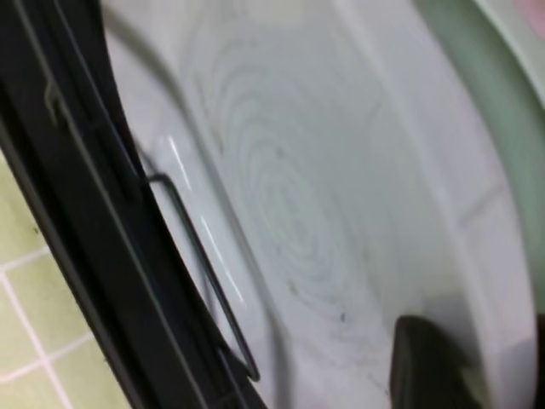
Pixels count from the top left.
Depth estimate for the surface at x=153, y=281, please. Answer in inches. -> 10.2 in.
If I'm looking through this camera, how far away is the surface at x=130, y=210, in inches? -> 10.0 in.
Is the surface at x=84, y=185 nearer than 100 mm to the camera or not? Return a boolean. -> False
